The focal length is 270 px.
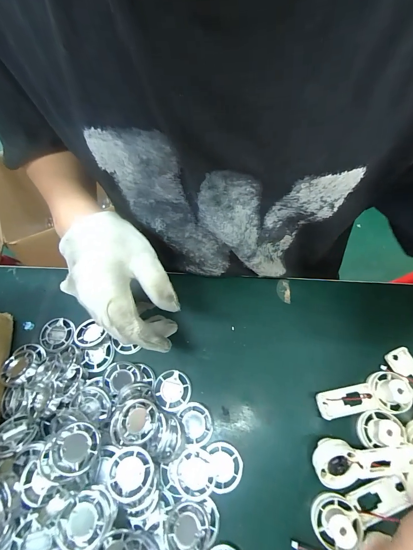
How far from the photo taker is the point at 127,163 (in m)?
0.223

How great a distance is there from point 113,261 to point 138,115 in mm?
113

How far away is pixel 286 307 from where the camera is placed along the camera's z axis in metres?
0.323

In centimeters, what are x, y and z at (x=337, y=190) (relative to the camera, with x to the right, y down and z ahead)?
(11.2, -7.2, 22.8)

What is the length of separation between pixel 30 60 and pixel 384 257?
133.4 cm

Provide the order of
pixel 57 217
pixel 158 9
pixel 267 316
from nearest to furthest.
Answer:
pixel 158 9, pixel 57 217, pixel 267 316

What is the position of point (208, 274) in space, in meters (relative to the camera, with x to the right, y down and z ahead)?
(0.003, -0.001, 0.335)

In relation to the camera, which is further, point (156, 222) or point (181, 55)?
point (156, 222)

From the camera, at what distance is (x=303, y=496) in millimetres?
247

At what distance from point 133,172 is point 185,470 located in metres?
0.273

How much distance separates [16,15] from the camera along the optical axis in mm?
173

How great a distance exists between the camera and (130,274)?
9.36 inches

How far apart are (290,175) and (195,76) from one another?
98 millimetres

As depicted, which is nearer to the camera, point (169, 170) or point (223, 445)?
point (169, 170)

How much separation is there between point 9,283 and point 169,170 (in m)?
0.289

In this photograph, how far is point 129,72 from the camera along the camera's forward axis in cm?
16.5

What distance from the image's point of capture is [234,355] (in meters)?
0.302

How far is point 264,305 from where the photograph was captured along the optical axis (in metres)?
0.326

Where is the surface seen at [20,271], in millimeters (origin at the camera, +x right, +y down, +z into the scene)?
(-252, -5, 363)

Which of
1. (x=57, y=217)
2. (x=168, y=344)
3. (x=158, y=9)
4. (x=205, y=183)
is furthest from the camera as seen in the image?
(x=57, y=217)

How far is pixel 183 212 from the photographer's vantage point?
0.271m

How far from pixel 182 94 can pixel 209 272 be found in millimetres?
201

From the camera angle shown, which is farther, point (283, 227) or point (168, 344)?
point (283, 227)
